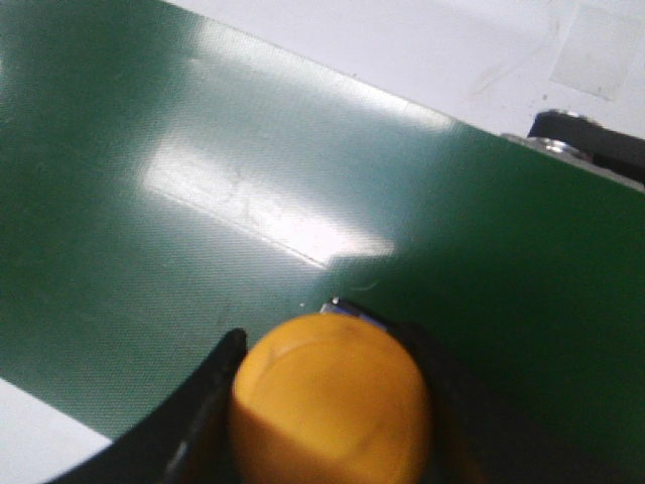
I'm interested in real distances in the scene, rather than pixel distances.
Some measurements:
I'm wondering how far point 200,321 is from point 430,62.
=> roughly 6.4 in
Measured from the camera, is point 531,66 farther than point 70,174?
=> yes
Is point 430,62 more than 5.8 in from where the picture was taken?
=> yes
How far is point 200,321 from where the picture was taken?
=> roughly 6.7 in
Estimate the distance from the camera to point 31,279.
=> roughly 7.1 in
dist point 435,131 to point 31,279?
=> roughly 6.0 in
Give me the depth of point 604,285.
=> roughly 6.1 in
